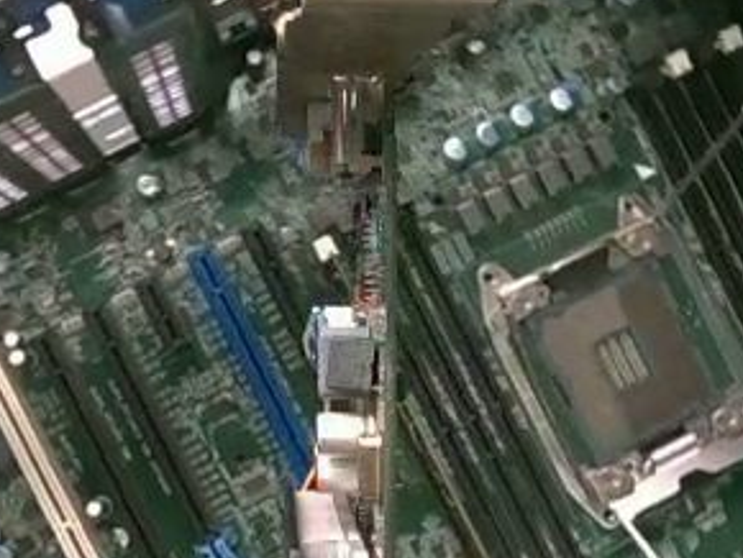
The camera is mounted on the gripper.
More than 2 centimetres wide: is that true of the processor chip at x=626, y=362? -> Yes
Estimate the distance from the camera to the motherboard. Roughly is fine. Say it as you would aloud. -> Thirty-five centimetres
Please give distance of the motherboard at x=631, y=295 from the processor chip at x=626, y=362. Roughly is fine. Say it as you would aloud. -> Two centimetres
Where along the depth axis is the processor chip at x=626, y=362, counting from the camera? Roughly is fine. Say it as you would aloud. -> Thirty-five centimetres
